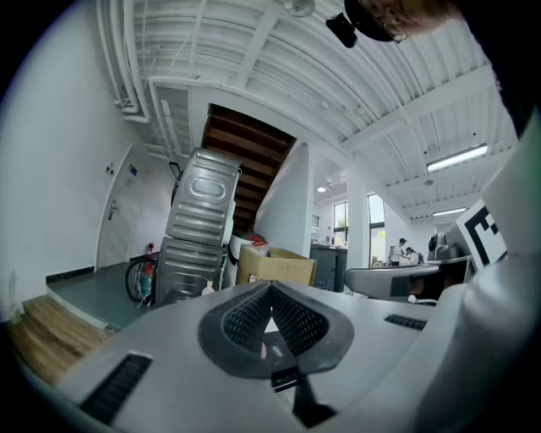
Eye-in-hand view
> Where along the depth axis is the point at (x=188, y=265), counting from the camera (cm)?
86.7 cm
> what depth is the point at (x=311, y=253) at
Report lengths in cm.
144.7 cm
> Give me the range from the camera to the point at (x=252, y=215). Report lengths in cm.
279.6 cm
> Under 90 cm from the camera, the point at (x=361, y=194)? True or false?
false
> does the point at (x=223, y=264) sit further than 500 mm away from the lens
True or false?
true
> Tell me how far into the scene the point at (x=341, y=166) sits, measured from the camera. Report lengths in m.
1.917 m
